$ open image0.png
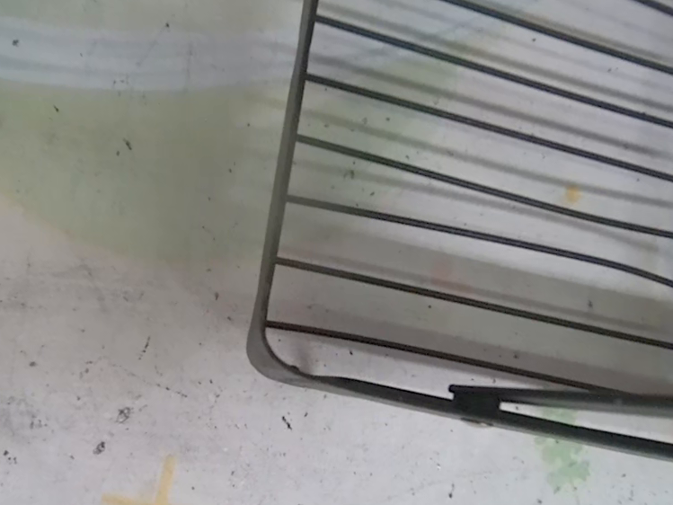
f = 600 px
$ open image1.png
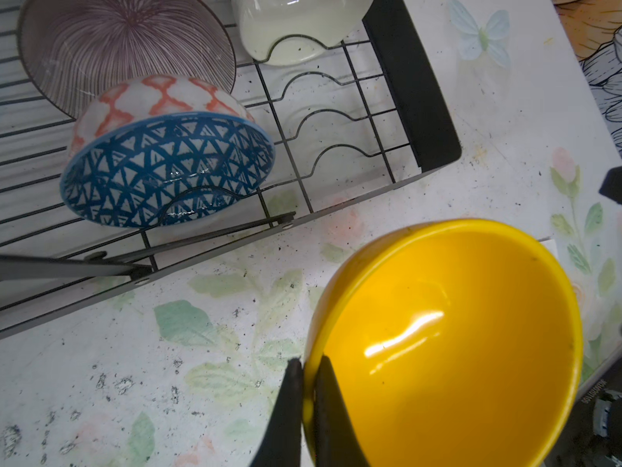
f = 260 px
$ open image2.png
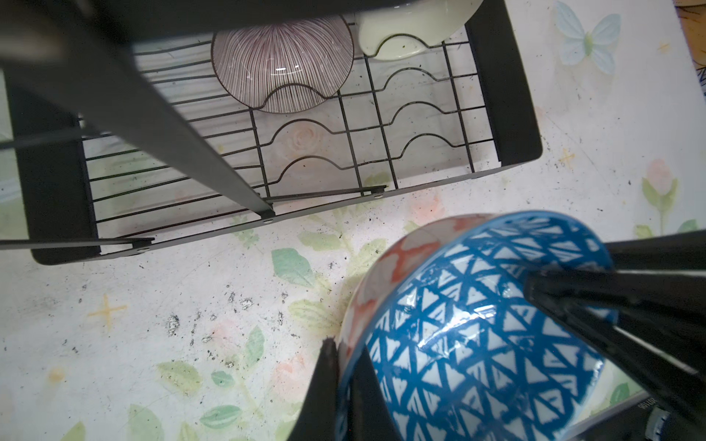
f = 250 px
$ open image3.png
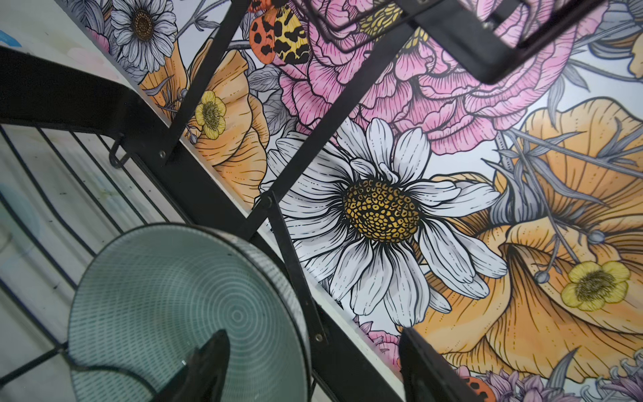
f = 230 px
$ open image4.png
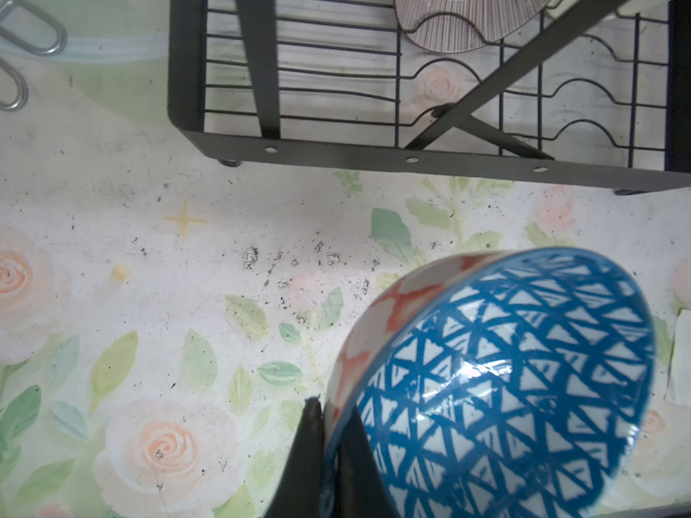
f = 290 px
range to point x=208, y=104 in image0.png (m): 0.204
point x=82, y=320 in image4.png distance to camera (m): 0.223
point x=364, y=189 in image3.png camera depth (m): 0.307
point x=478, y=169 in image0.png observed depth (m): 0.222
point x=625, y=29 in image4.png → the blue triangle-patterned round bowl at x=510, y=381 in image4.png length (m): 0.339
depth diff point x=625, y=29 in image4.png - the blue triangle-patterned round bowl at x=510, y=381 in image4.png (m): 0.142
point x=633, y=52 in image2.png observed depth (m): 0.340
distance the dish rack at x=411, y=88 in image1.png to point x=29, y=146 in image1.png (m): 0.316
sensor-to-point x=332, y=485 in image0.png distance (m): 0.191
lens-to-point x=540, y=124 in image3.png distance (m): 0.243
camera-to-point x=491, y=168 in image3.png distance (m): 0.263
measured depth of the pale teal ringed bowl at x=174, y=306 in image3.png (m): 0.115
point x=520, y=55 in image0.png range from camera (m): 0.234
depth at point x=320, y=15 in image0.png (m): 0.218
